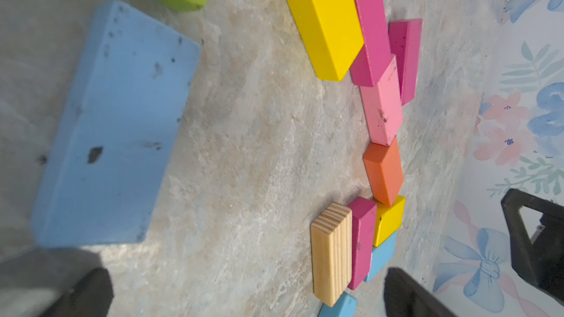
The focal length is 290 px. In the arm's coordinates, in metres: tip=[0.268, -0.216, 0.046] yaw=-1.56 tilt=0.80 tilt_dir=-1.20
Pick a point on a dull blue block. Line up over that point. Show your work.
Dull blue block: at (118, 126)
Spot straight below the gripper: (194, 235)
Error right in the image ≈ -0.031 m
Error up in the image ≈ 0.050 m
Image right, in the arm's axes = (cos(yaw), sin(yaw)) = (cos(-1.56), sin(-1.56)) = (0.011, -1.000)
Image up, in the arm's axes = (-sin(yaw), cos(yaw)) = (1.000, 0.011)
Move = error right × image right + error up × image up = -0.031 × (0.011, -1.000) + 0.050 × (1.000, 0.011) = (0.050, 0.032) m
New position = tip + move = (0.268, -0.216) + (0.050, 0.032) = (0.318, -0.184) m
Length of the move = √(0.050² + 0.032²) = 0.059 m
Already lined up (within 0.02 m)? 0.059 ≥ 0.02, so no
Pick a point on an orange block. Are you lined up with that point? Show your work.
Orange block: at (381, 158)
Spot straight below the gripper: (194, 235)
Error right in the image ≈ 0.154 m
Error up in the image ≈ -0.006 m, ignoring height (the point only appears above the landing spot because of the viewpoint)
Image right, in the arm's axes = (cos(yaw), sin(yaw)) = (cos(-1.56), sin(-1.56)) = (0.011, -1.000)
Image up, in the arm's axes = (-sin(yaw), cos(yaw)) = (1.000, 0.011)
Move = error right × image right + error up × image up = 0.154 × (0.011, -1.000) + (-0.006) × (1.000, 0.011) = (-0.004, -0.154) m
New position = tip + move = (0.268, -0.216) + (-0.004, -0.154) = (0.264, -0.370) m
Length of the move = √((-0.004)² + (-0.154)²) = 0.154 m
Lined up (within 0.02 m)? 0.154 ≥ 0.02, so no
